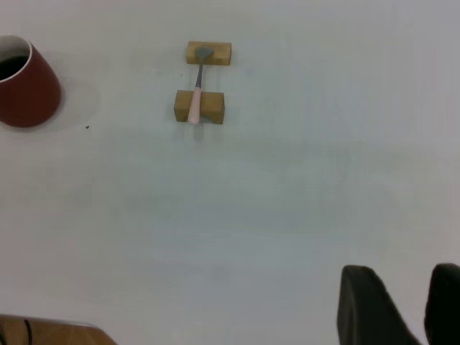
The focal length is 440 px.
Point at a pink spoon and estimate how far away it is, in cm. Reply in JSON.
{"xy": [194, 100], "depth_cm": 54.1}
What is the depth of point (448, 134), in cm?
55.3
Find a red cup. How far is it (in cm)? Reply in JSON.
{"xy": [26, 90], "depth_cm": 52.3}
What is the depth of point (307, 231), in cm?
49.1
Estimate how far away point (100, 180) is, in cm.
52.6
